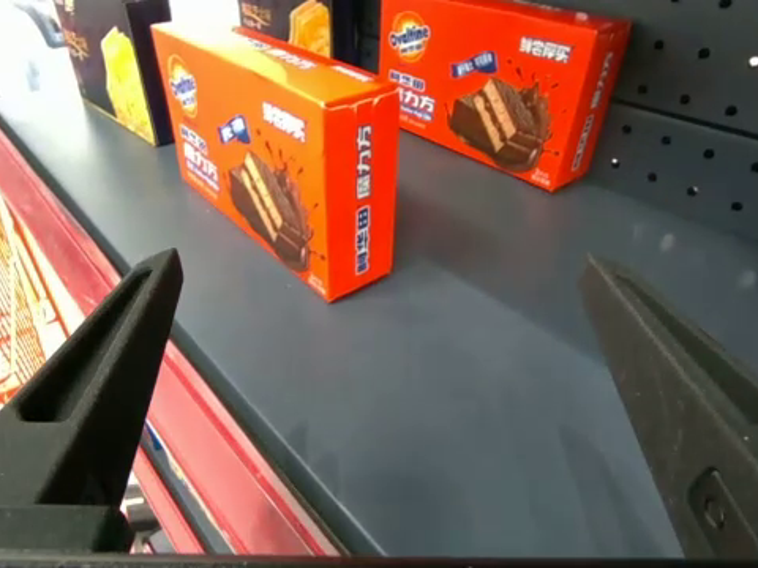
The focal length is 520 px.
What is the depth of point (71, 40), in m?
0.435
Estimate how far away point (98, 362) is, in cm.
9.1
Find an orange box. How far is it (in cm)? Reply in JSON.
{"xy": [501, 65], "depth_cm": 33.6}
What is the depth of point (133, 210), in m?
0.321
